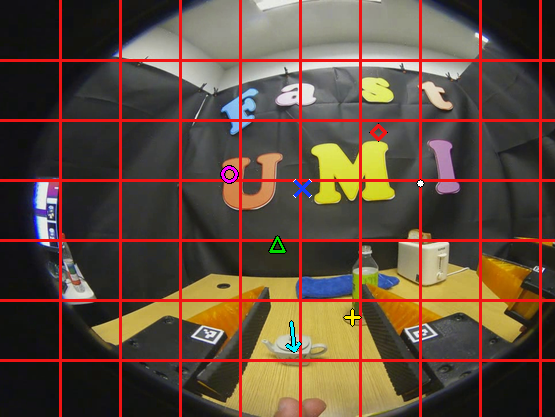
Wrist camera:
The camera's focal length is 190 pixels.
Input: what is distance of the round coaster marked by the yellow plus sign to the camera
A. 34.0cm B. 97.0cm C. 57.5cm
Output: A.
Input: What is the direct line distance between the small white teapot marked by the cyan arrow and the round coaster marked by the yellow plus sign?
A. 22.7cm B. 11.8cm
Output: A.
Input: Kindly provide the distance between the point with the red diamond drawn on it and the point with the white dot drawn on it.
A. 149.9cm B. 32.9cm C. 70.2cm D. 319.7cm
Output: B.
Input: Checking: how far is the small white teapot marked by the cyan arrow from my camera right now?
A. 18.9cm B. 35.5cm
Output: A.
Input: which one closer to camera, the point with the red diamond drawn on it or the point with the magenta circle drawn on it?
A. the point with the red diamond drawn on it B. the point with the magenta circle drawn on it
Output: A.
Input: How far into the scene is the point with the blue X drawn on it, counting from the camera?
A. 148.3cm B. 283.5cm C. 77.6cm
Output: C.
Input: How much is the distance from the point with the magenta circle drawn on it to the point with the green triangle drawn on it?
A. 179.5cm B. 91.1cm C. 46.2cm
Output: C.
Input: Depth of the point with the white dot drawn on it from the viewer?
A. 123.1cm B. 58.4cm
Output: B.
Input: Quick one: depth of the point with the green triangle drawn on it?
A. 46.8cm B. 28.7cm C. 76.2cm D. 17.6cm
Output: C.
